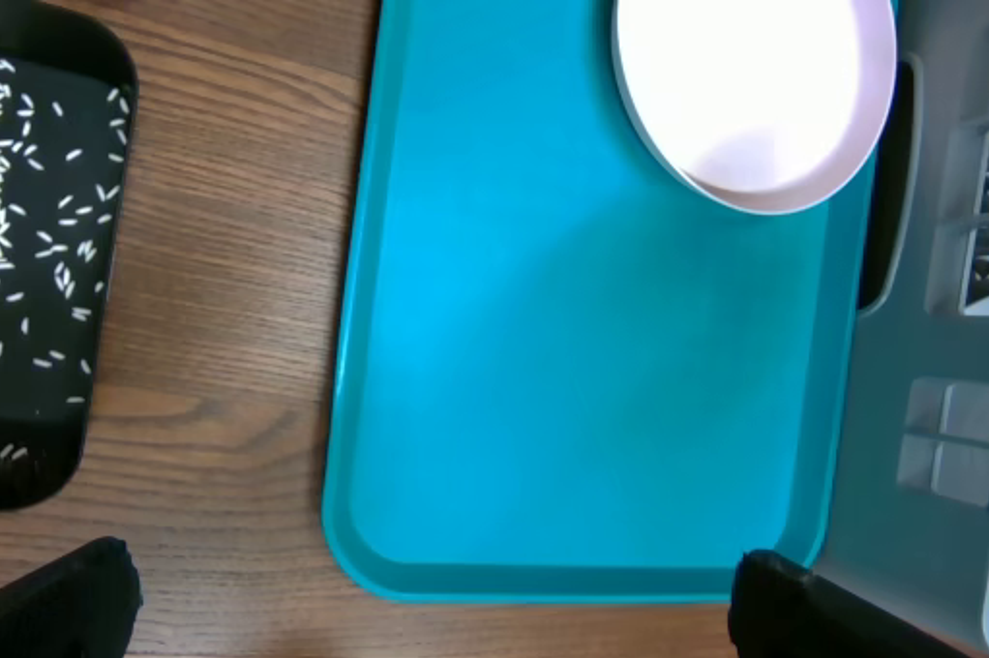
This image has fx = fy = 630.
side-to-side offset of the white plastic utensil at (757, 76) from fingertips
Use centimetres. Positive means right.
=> 18.5
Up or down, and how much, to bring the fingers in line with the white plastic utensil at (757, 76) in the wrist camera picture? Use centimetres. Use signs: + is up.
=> 5.6
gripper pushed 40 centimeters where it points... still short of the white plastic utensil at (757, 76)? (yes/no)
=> No.
